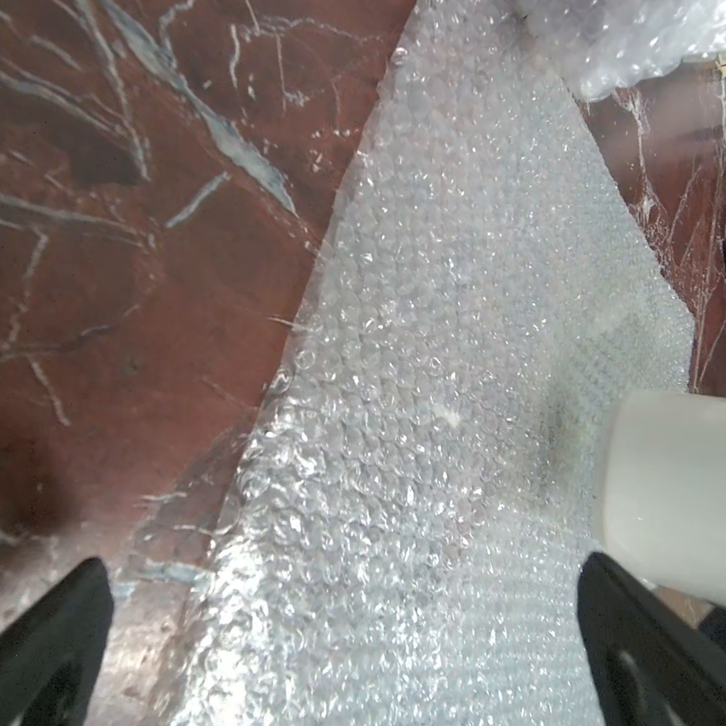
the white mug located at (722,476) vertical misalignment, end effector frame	Down 5.2 centimetres.
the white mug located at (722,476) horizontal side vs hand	Right.
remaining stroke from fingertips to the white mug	7.5 centimetres.
